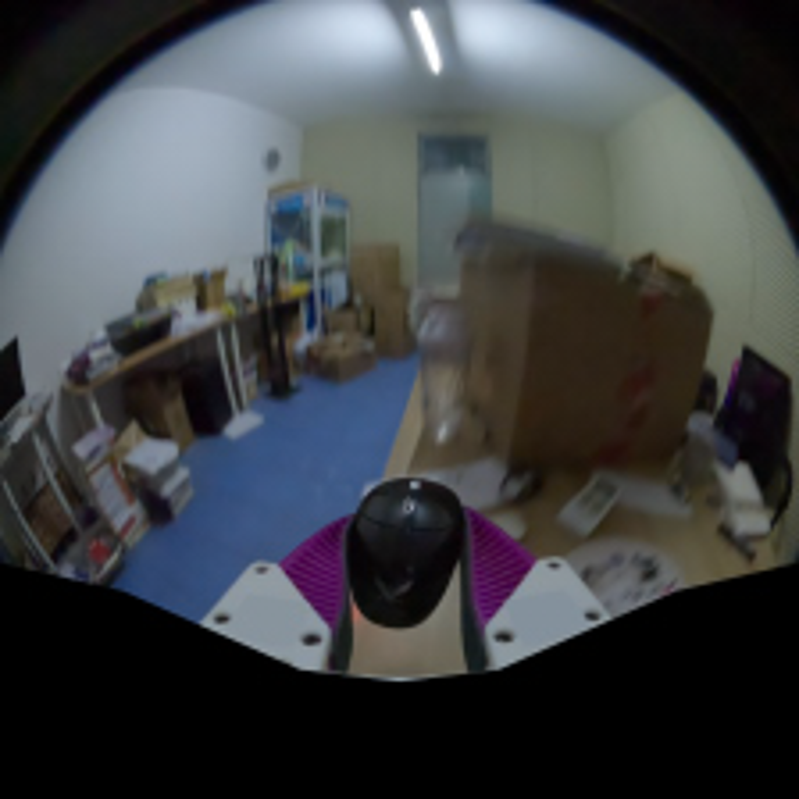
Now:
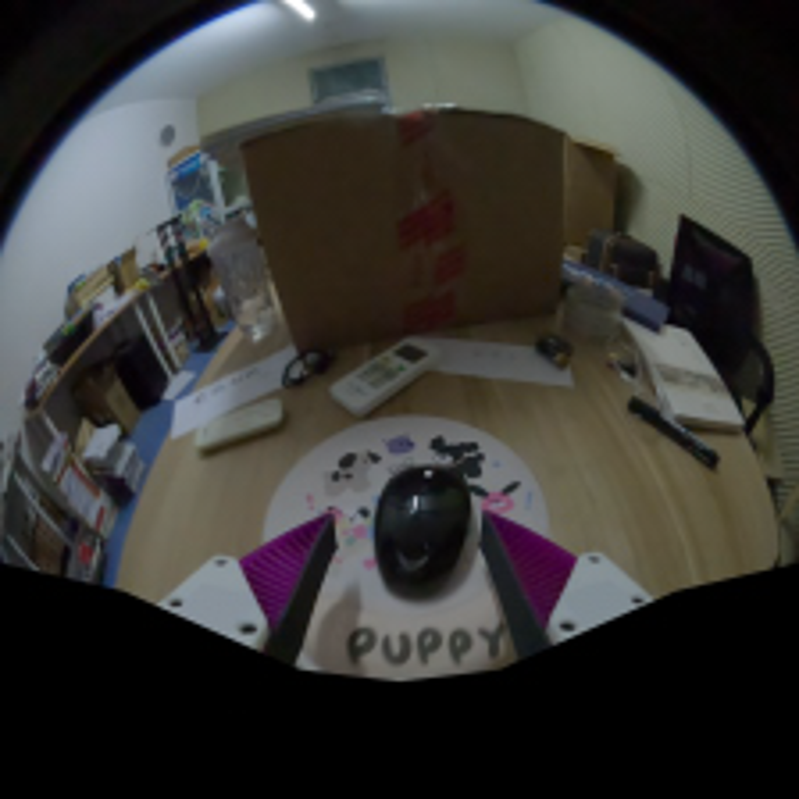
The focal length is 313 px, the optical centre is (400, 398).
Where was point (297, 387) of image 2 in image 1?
[522, 504]
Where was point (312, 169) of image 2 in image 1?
[583, 316]
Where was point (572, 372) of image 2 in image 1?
[692, 507]
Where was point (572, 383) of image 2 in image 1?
[691, 515]
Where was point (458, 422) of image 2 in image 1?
[641, 542]
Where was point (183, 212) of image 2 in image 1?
[277, 249]
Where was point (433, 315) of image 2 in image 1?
[611, 455]
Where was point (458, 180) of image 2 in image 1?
[660, 354]
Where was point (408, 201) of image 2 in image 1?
[631, 365]
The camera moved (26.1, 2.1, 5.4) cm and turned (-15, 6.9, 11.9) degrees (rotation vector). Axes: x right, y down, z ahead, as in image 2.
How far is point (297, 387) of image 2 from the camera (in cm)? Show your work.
In image 1: (522, 504)
Lens distortion: too large to triangulate
Estimated depth ≈ 38.4 cm
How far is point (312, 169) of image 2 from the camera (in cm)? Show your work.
In image 1: (583, 316)
Lens distortion: too large to triangulate
Estimated depth ≈ 27.0 cm
